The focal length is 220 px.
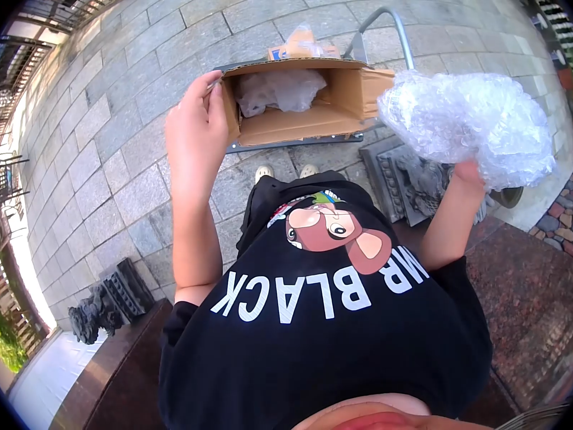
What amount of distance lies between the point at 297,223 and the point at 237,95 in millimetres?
260

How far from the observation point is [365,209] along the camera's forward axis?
426 millimetres

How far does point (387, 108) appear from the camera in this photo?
0.596 feet

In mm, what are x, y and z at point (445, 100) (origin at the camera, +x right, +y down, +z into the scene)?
(132, -96, 131)

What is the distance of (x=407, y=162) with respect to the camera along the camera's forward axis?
951 mm

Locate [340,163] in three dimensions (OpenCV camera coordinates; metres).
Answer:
(0.365, -0.346, 1.427)

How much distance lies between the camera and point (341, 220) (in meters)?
0.331

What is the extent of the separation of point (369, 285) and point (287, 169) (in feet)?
4.225

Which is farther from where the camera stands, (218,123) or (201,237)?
(201,237)

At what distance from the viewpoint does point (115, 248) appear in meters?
1.646

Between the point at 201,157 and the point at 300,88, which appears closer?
the point at 201,157

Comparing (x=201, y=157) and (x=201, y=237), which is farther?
(x=201, y=237)

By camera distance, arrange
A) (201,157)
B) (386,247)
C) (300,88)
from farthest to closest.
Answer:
(300,88), (386,247), (201,157)

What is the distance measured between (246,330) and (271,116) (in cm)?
34.2

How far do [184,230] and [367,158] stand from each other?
1321 mm

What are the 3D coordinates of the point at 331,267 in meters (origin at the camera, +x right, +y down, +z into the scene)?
(0.051, 0.060, 0.245)

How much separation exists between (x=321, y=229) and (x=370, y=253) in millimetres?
89

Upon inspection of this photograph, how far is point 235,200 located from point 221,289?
1323 millimetres

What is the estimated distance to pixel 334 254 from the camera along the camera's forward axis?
26.6 centimetres

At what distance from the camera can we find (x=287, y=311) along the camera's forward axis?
0.685 ft

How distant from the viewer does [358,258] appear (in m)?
0.247

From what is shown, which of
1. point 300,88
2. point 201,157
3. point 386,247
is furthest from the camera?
point 300,88

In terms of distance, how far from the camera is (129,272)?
1600 mm
